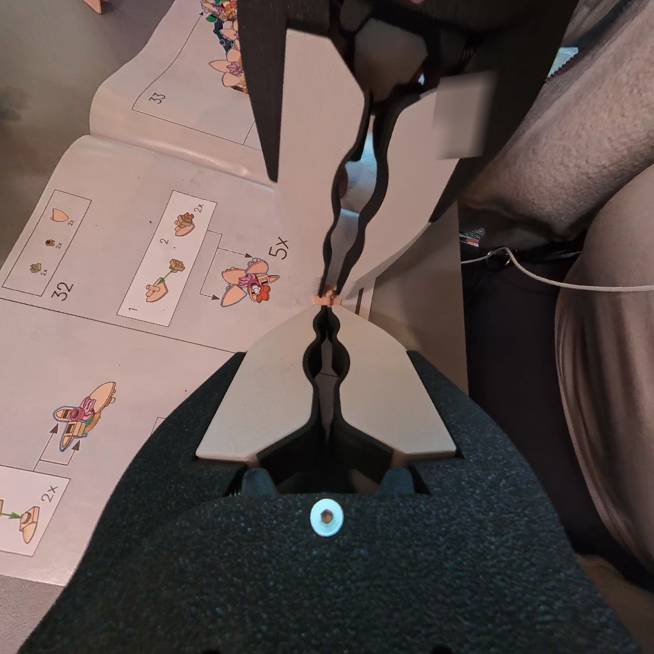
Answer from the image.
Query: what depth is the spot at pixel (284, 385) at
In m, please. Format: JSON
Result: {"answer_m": 0.08}
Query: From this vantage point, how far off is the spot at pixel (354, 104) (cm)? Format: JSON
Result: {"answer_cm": 9}
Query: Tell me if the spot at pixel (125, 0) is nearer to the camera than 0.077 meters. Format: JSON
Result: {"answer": false}
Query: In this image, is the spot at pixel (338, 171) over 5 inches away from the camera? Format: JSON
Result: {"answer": false}
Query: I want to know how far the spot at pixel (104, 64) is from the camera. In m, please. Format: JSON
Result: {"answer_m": 0.17}
